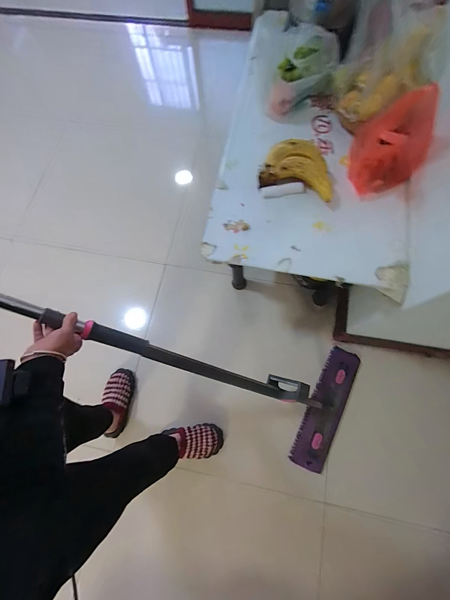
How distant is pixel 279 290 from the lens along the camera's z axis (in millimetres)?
1135

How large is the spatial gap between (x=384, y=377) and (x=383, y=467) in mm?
316

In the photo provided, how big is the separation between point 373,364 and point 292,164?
845 millimetres

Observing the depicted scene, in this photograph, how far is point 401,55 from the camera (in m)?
0.71

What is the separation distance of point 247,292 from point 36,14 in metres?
2.32

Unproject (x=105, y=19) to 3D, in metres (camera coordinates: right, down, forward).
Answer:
(-0.724, -1.705, 1.530)

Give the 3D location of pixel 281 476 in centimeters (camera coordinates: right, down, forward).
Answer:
(20.2, 63.4, 90.3)

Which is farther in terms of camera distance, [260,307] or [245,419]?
[260,307]

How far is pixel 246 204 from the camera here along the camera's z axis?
2.405 feet

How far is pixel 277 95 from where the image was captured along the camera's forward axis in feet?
2.57

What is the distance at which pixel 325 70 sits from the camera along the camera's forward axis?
778 mm

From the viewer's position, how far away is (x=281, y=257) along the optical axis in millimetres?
682

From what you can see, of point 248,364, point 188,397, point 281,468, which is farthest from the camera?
point 248,364

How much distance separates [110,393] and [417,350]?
3.900 ft

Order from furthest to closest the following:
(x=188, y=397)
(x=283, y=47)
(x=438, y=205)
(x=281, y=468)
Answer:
(x=188, y=397), (x=281, y=468), (x=283, y=47), (x=438, y=205)

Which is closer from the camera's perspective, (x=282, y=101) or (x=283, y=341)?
(x=282, y=101)

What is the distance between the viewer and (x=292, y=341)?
3.678 feet

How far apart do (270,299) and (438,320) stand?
59.8 cm

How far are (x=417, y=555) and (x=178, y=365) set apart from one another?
1.31 meters

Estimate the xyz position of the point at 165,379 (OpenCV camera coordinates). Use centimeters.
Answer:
(-25.1, 33.5, 106.2)

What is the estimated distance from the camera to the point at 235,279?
3.746ft

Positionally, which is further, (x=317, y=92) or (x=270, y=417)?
(x=270, y=417)

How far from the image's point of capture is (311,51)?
0.77m
